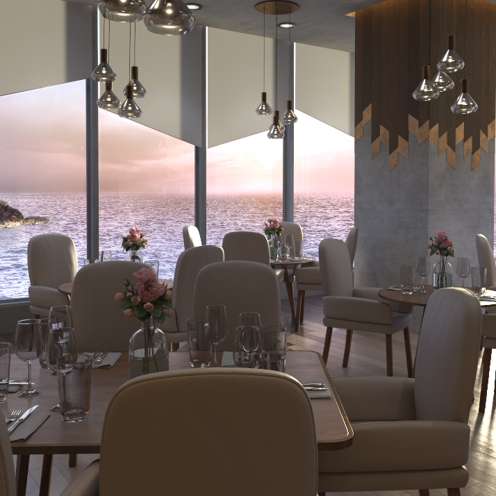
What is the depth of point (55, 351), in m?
1.861
